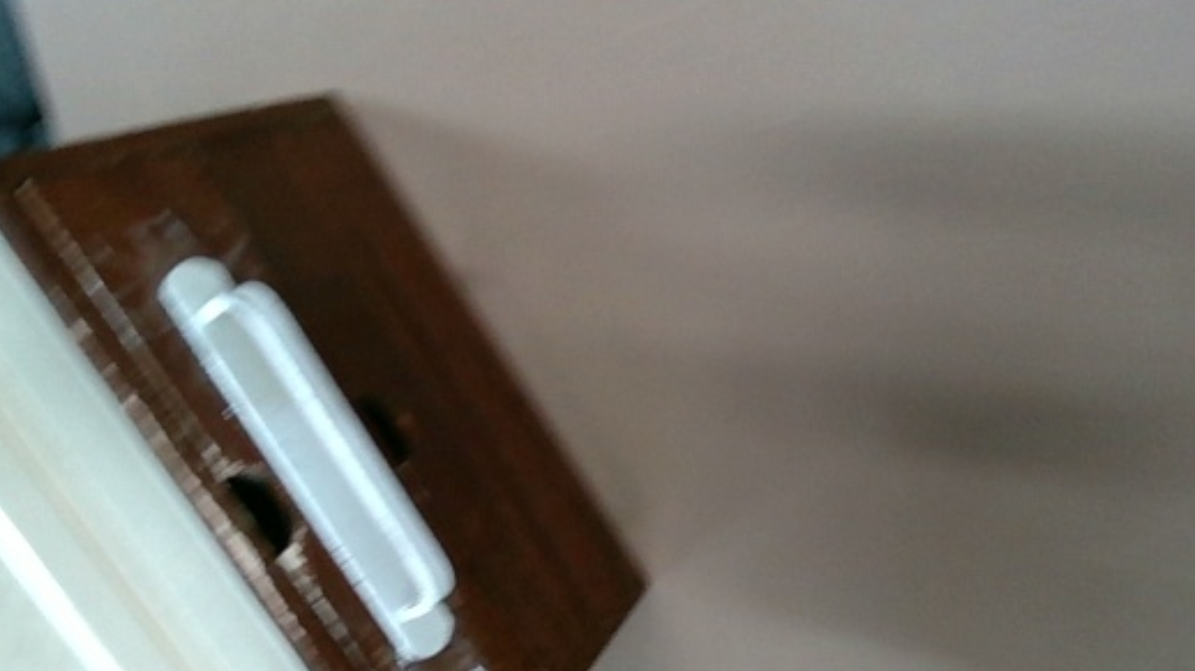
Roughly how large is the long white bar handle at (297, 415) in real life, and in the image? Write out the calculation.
Physical size ≈ 21.3 cm
Endpoints: (192, 258), (447, 640)
Apparent size = √((447 - 192)² + (640 - 258)²) = 459 px
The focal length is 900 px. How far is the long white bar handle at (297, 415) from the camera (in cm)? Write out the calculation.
Depth = focal length × physical size / apparent size = 900 × 21.3 / 459 = 41.8 cm
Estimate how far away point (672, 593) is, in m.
0.568
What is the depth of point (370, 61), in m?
0.483
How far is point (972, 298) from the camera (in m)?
0.397
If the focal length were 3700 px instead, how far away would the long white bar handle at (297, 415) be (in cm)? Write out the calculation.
Depth = focal length × physical size / apparent size = 3700 × 21.3 / 459 = 171.7 cm
